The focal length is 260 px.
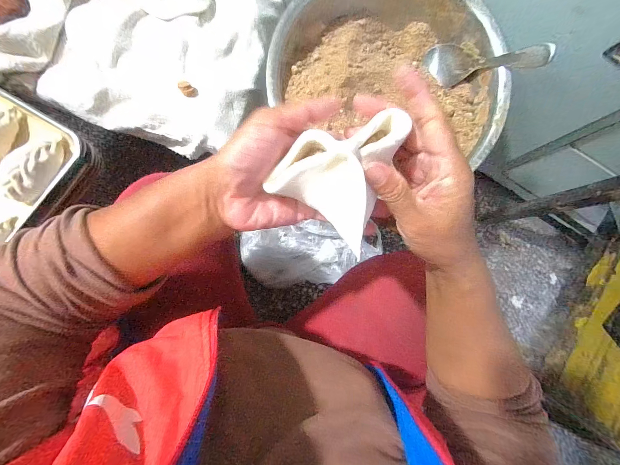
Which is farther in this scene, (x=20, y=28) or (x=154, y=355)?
(x=20, y=28)

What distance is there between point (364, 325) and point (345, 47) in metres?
0.435

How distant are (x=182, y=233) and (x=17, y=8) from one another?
689 millimetres

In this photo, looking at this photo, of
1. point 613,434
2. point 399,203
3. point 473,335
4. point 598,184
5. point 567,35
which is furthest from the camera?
point 598,184

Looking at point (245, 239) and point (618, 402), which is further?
point (245, 239)

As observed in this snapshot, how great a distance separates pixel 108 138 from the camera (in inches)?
19.66

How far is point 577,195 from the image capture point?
0.544m

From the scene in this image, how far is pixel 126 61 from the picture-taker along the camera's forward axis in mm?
471

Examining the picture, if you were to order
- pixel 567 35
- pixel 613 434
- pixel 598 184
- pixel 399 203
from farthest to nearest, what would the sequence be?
pixel 598 184 > pixel 567 35 > pixel 613 434 > pixel 399 203

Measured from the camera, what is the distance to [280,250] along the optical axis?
724mm

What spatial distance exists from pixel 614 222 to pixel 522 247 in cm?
40.4

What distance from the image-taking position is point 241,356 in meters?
0.240

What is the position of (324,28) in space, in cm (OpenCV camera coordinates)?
(2.5, -34.8, 45.0)

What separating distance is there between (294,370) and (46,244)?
8.62 inches

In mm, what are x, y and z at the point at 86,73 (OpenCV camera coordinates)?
(-390, -277, 460)

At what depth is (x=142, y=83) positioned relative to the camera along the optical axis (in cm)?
48.2

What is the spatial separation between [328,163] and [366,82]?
0.316 m

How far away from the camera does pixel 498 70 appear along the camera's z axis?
41.2 centimetres

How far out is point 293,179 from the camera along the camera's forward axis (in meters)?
0.190

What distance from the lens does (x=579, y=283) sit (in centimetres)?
38.8

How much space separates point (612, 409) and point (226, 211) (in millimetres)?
529

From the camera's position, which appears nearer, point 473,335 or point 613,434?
point 473,335

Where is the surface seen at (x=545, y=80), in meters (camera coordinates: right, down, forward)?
(0.442, -0.285, 0.497)
